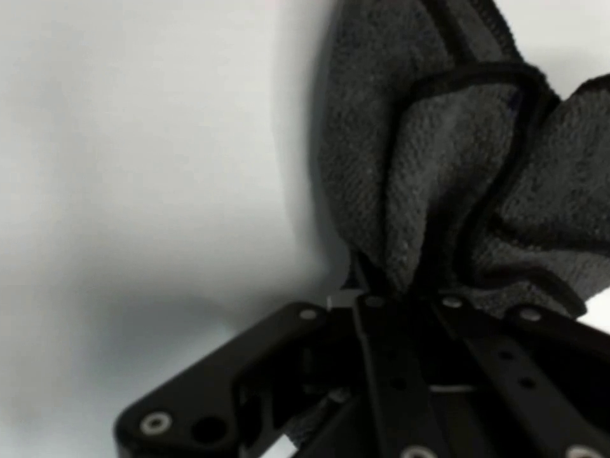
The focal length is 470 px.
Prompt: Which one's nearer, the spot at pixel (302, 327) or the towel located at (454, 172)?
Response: The spot at pixel (302, 327).

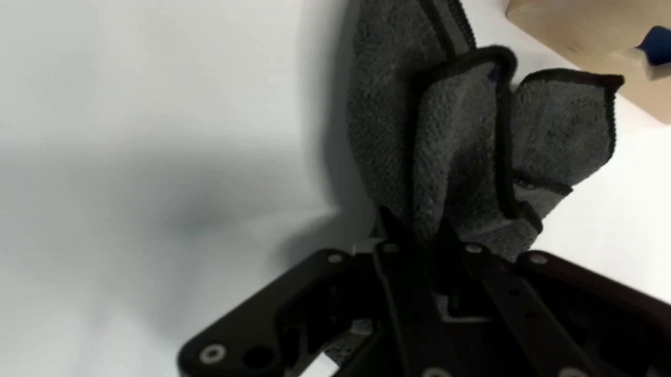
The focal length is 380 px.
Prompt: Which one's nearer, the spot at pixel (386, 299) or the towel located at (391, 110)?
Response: The spot at pixel (386, 299).

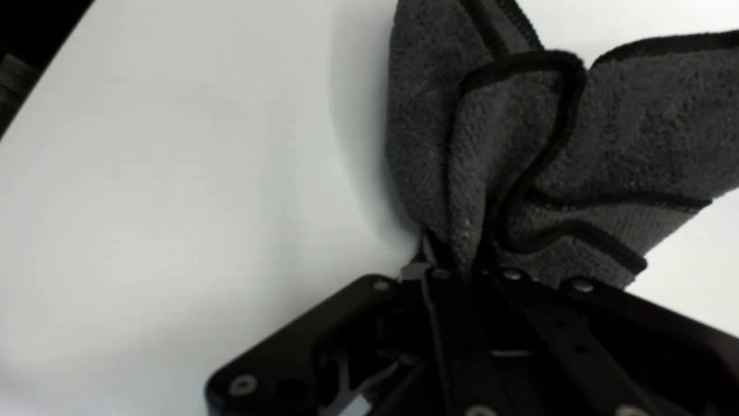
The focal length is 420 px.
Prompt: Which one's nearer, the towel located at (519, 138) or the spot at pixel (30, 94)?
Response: The towel located at (519, 138).

